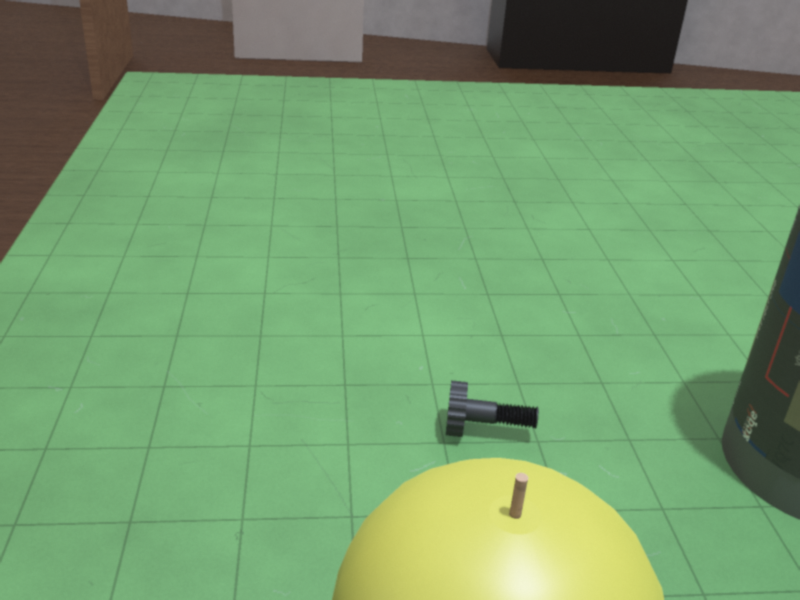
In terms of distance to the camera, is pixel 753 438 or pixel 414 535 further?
pixel 753 438

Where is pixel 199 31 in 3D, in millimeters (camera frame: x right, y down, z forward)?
(-832, -1114, 3442)

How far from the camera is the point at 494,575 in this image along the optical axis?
0.16m

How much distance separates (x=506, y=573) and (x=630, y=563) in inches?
1.12

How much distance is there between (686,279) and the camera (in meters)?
0.40

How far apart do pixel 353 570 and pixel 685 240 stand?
317mm

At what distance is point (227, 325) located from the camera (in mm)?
342

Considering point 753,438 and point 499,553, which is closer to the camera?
point 499,553

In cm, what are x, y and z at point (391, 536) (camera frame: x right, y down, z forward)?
(-0.2, 4.9, 17.0)

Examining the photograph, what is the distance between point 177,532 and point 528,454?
0.12 metres

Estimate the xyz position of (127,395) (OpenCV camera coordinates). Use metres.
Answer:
(-0.098, 0.034, 0.299)

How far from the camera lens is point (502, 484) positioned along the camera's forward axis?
176mm

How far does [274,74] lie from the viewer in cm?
299.1

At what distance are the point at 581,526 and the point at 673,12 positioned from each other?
3362 mm

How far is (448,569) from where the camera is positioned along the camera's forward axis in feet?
0.52

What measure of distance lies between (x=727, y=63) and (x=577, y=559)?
11.965 ft

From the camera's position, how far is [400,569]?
16.3 centimetres

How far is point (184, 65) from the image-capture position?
3.02 m

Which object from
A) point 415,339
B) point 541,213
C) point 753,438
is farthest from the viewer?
point 541,213

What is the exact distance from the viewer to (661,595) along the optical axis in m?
0.17

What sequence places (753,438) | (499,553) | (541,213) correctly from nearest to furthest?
1. (499,553)
2. (753,438)
3. (541,213)

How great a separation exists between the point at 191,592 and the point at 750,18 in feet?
11.85
